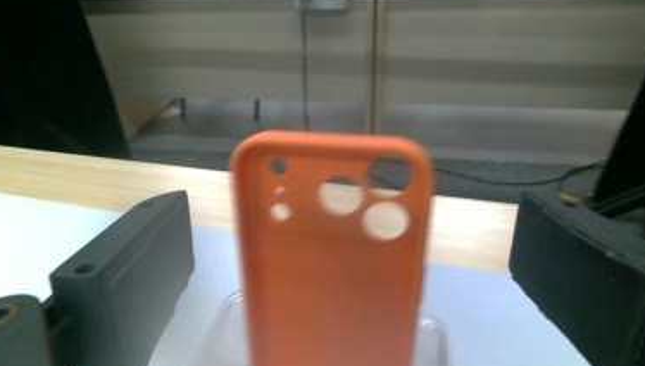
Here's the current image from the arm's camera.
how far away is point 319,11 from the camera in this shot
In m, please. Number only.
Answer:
1.26
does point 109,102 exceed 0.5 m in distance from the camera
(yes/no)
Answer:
Yes
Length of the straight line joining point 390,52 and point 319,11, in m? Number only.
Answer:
0.28
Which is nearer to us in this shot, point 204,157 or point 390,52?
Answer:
point 390,52
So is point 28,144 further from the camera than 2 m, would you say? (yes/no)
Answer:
No
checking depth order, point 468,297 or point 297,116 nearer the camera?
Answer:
point 468,297
